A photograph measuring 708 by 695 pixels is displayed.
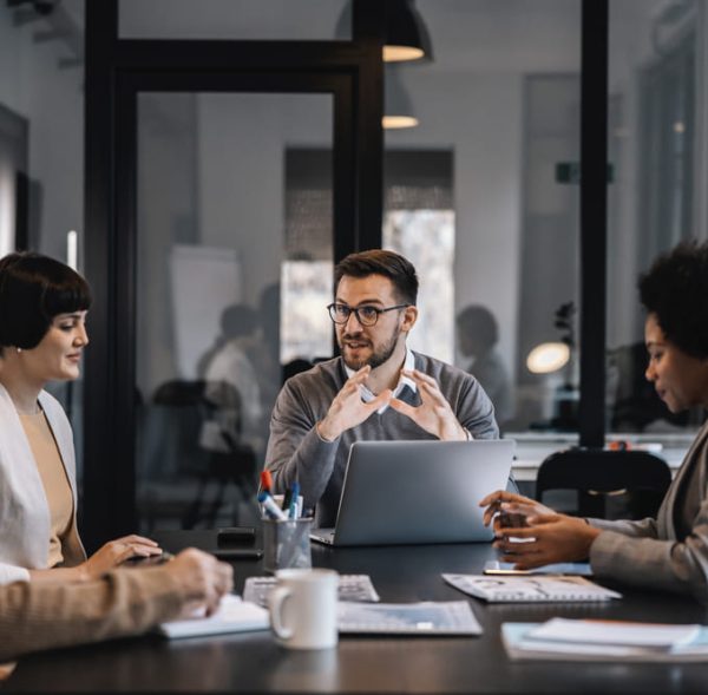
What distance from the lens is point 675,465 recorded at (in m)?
4.89

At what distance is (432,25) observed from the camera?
5023 millimetres

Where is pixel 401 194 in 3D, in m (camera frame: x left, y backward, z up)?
(-0.19, -4.98, 0.62)

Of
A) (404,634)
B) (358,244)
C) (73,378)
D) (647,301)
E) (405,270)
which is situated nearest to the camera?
(404,634)

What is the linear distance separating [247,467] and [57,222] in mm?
1261

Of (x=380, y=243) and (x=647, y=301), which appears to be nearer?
(x=647, y=301)

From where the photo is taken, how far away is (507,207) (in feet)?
16.4

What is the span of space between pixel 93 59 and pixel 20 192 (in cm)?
62

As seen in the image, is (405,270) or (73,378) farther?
(405,270)

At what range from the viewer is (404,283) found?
3596mm

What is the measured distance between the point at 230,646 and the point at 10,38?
3885 mm

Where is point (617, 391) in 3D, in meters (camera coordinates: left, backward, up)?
(-1.07, -5.00, -0.18)

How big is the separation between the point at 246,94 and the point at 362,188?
0.62 metres

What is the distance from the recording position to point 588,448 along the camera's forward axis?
463 centimetres

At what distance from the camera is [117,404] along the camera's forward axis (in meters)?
4.96

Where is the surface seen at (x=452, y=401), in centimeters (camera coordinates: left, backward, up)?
(-27, -342, -15)

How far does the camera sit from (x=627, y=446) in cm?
484

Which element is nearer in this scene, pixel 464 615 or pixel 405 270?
pixel 464 615

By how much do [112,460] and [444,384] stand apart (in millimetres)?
1962

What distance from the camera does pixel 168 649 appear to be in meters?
1.74

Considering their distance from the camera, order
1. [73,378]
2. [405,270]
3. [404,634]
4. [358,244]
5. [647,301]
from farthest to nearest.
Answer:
1. [358,244]
2. [405,270]
3. [73,378]
4. [647,301]
5. [404,634]

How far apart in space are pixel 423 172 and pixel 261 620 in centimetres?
334

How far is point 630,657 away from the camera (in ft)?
5.65
